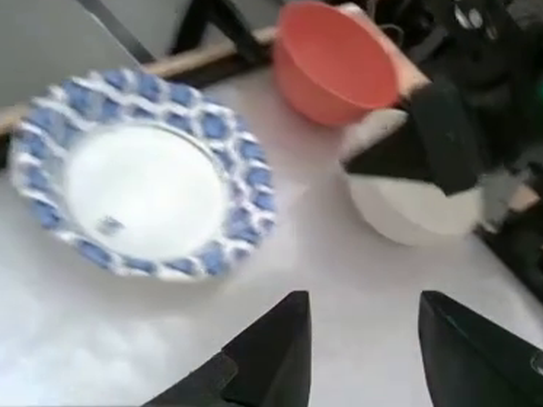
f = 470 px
Which way the red bowl seen at (332,61) moves to reach the blue-patterned bowl seen at (140,172), left or right in the image: left.
the on-screen vertical direction for getting the blue-patterned bowl seen at (140,172) to the red bowl seen at (332,61) is up
